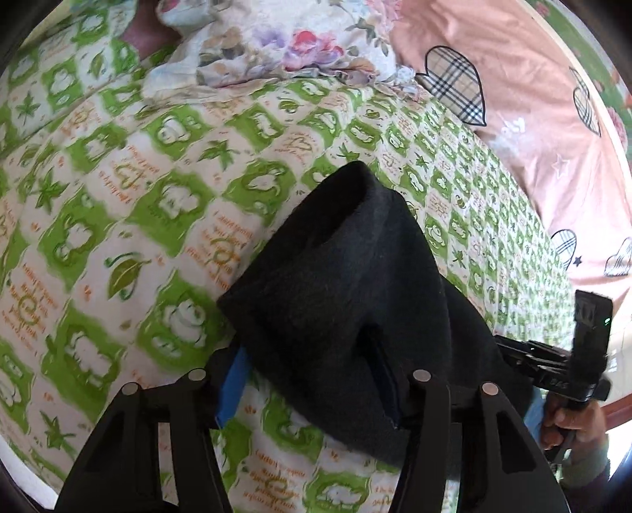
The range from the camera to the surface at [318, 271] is 10.0 centimetres.
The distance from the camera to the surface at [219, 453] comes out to 8.3 centimetres.
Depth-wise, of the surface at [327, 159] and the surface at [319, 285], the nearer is the surface at [319, 285].
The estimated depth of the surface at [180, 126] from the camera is 12.9 centimetres.
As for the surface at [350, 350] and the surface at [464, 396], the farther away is the surface at [350, 350].
